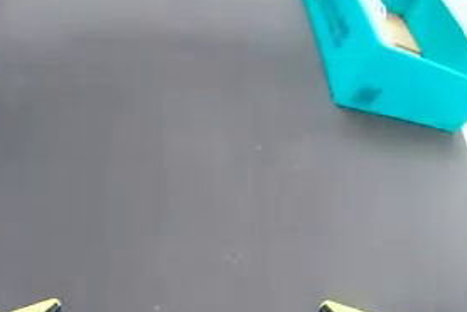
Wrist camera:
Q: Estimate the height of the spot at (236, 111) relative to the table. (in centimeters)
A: 0.0 centimeters
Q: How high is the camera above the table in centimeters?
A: 37.5 centimeters
